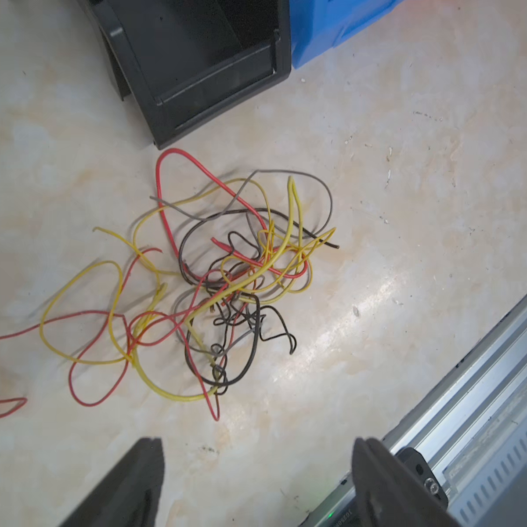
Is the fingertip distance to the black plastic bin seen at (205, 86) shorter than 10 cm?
nope
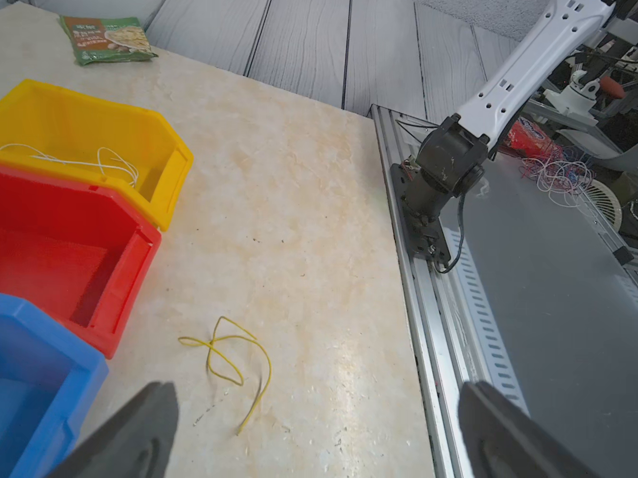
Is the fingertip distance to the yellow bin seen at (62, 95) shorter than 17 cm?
nope
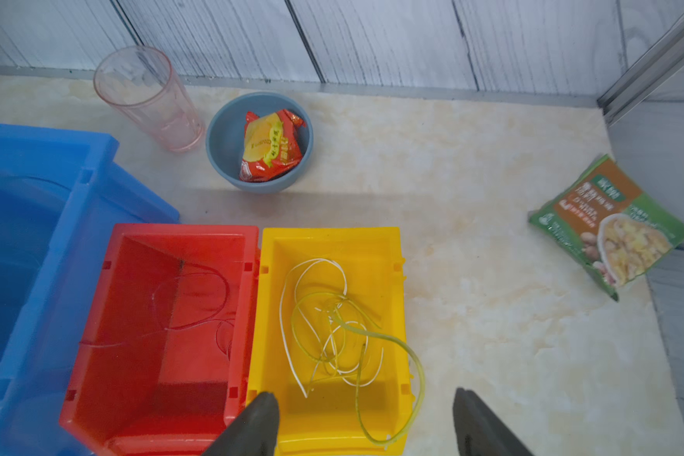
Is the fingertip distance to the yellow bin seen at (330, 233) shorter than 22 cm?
yep
